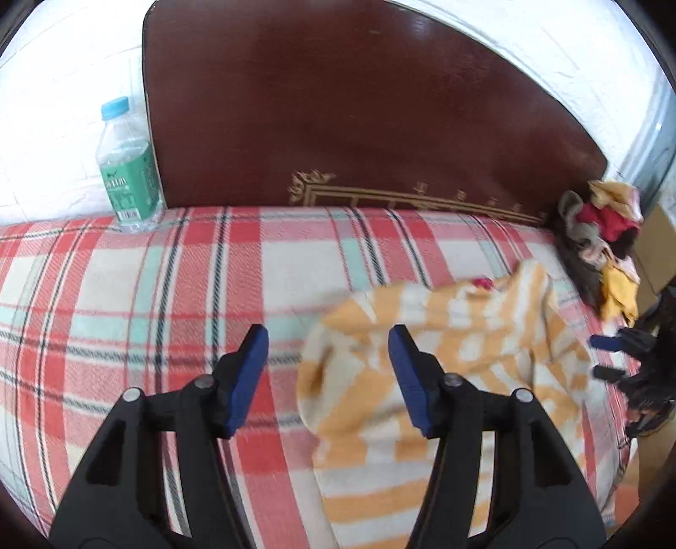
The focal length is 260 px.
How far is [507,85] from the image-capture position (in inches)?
7.82

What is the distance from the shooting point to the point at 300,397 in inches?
6.68

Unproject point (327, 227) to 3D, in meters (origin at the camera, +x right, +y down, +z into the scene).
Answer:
(-0.004, -0.046, 0.282)

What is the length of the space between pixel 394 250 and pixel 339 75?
0.191 meters

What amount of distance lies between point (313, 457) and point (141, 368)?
14.9cm

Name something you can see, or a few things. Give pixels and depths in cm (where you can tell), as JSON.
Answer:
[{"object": "dark brown headboard", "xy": [359, 118], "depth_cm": 23.0}, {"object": "clear plastic water bottle", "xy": [127, 169]}, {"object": "orange-and-white striped shirt", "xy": [444, 351], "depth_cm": 20.7}]

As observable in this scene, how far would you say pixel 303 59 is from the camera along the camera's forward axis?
175 mm

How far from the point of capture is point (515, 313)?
0.243 m

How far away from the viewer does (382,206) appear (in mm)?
320

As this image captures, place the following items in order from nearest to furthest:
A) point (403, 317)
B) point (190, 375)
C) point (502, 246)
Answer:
point (190, 375)
point (403, 317)
point (502, 246)

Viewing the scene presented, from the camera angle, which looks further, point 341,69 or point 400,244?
point 400,244

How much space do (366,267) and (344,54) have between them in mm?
211

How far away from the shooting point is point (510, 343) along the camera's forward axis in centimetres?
21.3

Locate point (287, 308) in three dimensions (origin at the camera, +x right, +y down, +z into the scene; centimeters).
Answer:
(-3.7, 3.3, 21.7)

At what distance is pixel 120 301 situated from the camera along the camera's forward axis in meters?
0.184

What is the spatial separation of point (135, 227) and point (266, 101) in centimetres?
20.3

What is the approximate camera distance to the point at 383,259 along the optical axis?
10.55 inches

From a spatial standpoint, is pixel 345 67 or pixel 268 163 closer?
pixel 345 67
